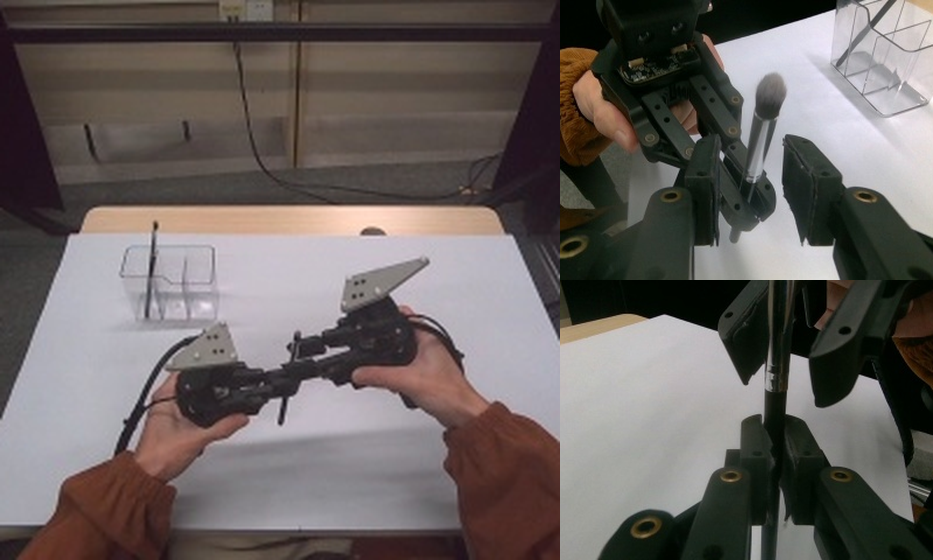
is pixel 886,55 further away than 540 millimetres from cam nope
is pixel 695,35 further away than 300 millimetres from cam nope
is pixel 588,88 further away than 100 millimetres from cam yep
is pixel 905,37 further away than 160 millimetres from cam yep
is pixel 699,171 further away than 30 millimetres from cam yep
